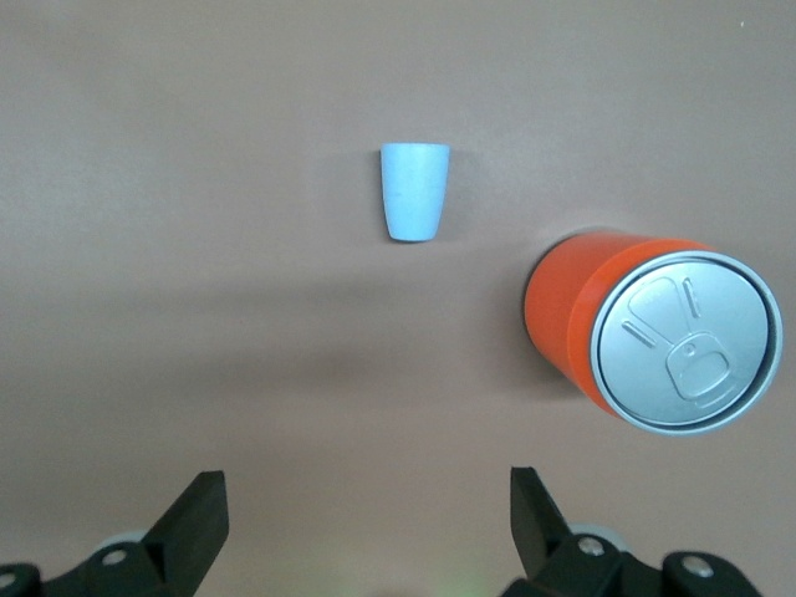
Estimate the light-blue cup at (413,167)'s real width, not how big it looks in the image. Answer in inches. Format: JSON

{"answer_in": 2.7}

